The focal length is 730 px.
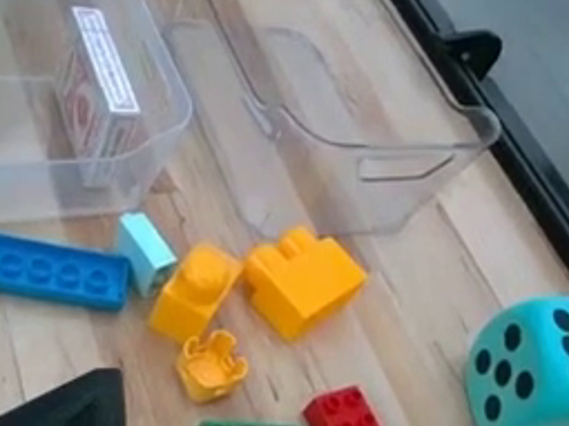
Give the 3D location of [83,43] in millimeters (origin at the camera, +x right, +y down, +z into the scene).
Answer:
(-124, -104, 460)

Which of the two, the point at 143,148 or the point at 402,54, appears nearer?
the point at 143,148

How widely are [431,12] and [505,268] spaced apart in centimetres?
31.3

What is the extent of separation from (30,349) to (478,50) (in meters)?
0.547

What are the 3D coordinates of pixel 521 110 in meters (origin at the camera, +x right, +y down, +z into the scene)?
(0.881, -0.378, 2.729)

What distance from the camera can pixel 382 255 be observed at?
542 mm

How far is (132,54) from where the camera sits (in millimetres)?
513

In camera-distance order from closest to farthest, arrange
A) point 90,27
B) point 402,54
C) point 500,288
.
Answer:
point 90,27
point 500,288
point 402,54

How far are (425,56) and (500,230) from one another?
8.40 inches

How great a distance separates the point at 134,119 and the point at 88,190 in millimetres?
52

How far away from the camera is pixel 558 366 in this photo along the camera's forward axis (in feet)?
1.375

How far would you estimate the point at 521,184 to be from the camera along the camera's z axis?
2.165ft

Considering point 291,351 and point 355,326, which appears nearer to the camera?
point 291,351

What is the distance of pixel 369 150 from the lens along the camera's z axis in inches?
17.81

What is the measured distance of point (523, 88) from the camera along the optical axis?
2834 millimetres

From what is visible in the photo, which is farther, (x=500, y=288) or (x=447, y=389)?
(x=500, y=288)

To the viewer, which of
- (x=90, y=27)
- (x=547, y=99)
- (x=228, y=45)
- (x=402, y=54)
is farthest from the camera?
(x=547, y=99)

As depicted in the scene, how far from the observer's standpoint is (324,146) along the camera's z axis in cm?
44.0

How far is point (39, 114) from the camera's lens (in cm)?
50.4

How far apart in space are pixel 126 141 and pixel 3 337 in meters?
0.138

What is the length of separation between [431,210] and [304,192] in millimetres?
120

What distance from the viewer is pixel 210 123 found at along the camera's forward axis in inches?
22.15

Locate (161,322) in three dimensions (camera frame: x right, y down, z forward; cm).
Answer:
(-7.1, 6.4, 41.8)
